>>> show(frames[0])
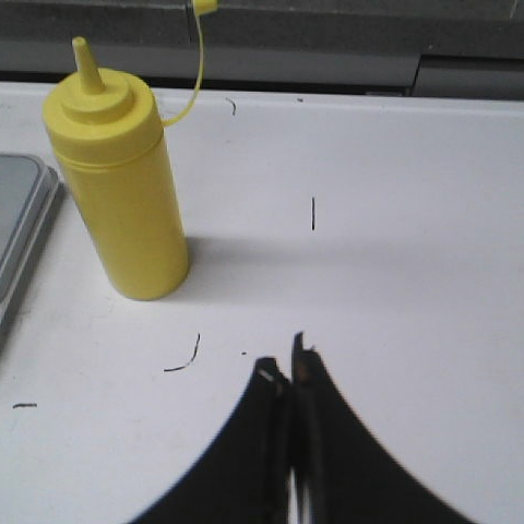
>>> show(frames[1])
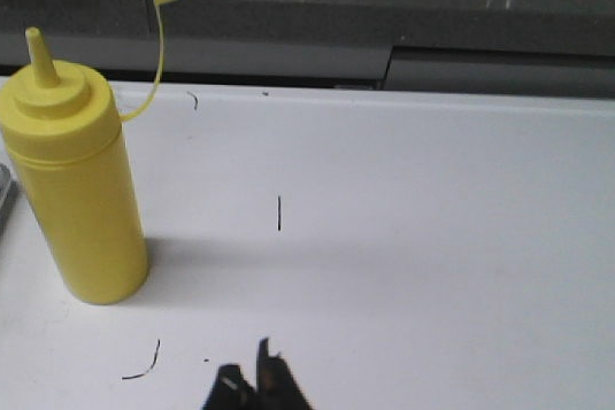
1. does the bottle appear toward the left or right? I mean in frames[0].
Left.
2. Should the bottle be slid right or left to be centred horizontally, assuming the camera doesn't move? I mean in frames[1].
Right.
